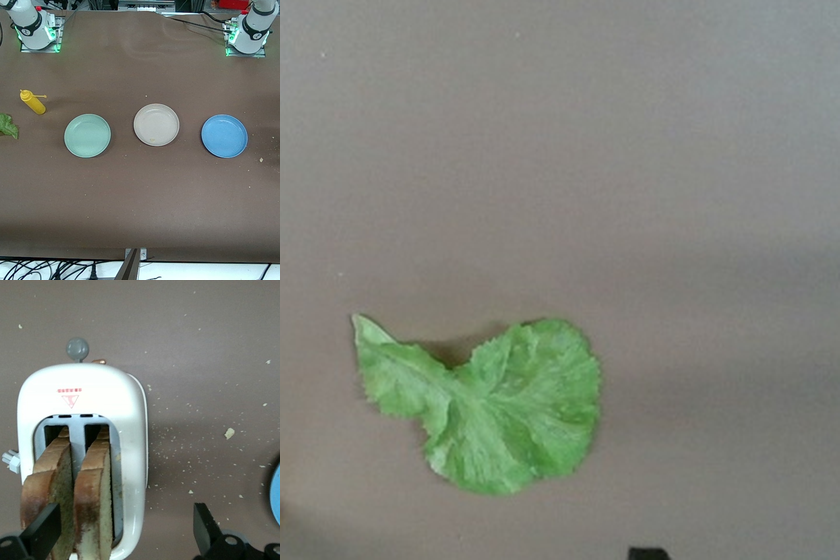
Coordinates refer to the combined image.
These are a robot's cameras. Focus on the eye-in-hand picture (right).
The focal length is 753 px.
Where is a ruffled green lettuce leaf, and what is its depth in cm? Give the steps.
Pixel: (497, 402)
Opposite edges: (374, 404), (599, 408)
Size in pixels = sqrt((599 - 374)**2 + (408 - 404)**2) = 225 px
Actual size ~ 14.5 cm
Depth = focal length * actual size / size in pixels = 753 * 14.5 / 225 = 48.5 cm
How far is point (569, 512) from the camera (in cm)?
51.1
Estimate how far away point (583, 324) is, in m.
0.479
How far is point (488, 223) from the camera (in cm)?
46.2
